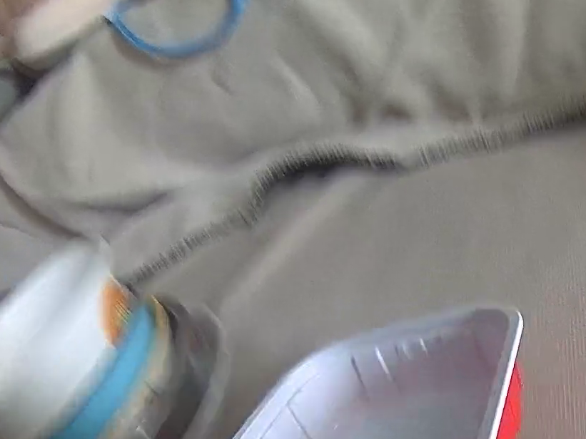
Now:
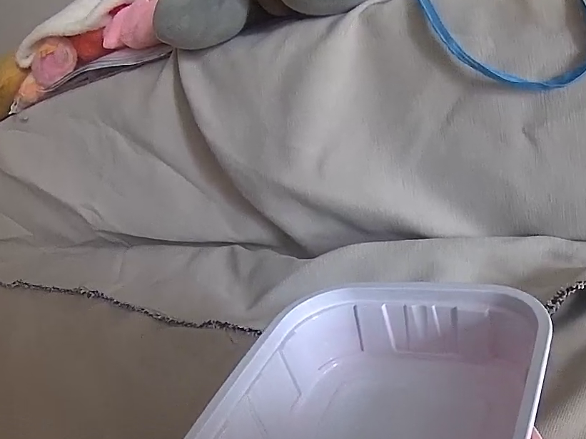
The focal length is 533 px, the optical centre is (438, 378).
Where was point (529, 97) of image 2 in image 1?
[208, 53]
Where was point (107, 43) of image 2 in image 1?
out of view
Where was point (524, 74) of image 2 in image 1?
[198, 37]
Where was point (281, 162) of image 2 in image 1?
[64, 182]
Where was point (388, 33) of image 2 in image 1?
[103, 55]
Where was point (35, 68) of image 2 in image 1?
out of view
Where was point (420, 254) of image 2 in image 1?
[172, 206]
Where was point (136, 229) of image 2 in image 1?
out of view
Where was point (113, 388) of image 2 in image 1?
out of view
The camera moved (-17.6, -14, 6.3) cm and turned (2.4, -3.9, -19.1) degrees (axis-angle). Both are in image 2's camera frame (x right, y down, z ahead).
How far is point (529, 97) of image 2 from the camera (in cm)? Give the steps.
Match in image 1: (208, 53)
Lens distortion: too large to triangulate
Depth by eye: about 42.6 cm
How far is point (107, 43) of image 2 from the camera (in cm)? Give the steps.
Match in image 1: out of view, so can't triangulate
Depth by eye: about 55.8 cm
